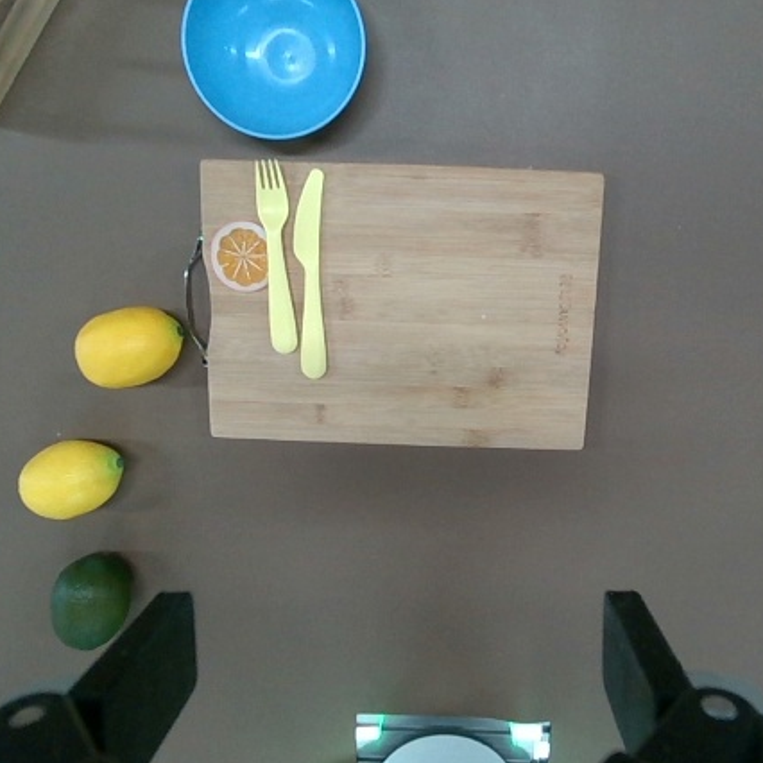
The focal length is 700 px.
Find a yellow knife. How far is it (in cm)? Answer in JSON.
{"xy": [314, 346], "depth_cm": 59.1}
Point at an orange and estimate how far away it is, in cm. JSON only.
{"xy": [237, 246], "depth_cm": 57.4}
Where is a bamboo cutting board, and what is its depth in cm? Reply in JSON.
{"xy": [461, 273], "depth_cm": 58.0}
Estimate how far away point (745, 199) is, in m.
0.578
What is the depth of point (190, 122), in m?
0.566
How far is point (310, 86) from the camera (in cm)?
54.6
